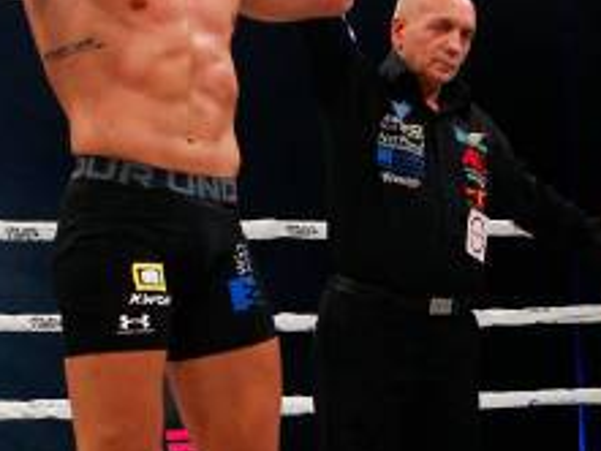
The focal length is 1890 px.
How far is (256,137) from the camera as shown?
14.1m

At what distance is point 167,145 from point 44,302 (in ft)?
42.8

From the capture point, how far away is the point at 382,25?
44.6ft

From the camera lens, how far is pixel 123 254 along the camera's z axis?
2.90 metres

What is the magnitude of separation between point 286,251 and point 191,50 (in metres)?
11.3

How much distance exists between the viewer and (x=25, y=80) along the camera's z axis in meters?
14.6

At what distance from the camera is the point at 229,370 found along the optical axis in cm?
304

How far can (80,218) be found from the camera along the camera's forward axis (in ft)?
9.62

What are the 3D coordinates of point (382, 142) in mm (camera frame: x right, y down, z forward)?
(153, -155, 3533)

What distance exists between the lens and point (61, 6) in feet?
9.65

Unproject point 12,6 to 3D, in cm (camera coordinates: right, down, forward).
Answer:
(-199, -152, 1345)

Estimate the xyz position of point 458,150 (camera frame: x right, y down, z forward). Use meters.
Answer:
(0.30, -0.14, 3.61)

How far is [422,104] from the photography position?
3.60 meters

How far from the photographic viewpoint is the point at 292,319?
5.24 m

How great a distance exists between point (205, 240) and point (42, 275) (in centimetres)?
1291
